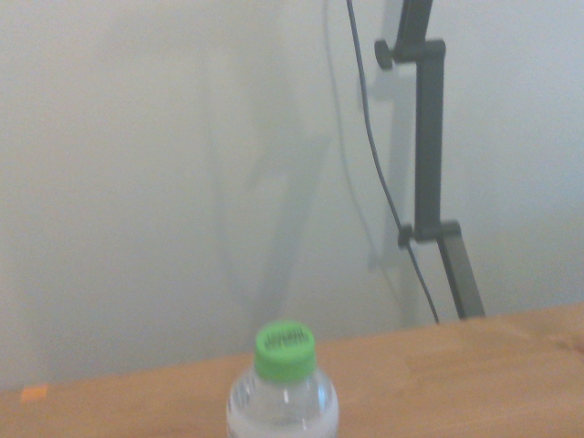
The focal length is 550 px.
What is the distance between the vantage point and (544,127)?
814 millimetres

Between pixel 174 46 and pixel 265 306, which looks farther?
pixel 265 306

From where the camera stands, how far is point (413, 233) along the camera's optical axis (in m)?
0.688

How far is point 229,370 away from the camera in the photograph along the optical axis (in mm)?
524

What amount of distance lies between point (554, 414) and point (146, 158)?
21.48 inches

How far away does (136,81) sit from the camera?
0.681 meters

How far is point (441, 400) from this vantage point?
48.1 cm

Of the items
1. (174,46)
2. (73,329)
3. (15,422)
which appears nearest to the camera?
(15,422)

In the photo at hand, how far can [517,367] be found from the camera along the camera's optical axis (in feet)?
1.692

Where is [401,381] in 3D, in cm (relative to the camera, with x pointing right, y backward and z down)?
(10.1, -49.9, 14.1)

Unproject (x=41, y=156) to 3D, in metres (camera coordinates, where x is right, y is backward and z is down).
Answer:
(-0.312, -0.702, -0.087)

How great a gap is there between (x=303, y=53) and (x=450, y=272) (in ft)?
1.086

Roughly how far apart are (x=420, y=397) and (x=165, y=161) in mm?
442

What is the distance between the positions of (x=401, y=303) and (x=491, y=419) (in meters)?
0.469

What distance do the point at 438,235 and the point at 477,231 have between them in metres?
0.229

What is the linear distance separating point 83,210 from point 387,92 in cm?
43.8

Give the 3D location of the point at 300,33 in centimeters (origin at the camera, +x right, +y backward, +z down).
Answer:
(1.4, -69.1, -24.0)

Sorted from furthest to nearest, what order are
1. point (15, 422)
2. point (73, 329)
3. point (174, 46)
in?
point (73, 329) → point (174, 46) → point (15, 422)

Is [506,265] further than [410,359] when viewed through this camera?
Yes

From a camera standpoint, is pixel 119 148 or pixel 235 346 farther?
pixel 235 346

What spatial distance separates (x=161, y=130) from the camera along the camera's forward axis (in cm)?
71.5

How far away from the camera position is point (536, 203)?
881 mm

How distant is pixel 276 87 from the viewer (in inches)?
28.19
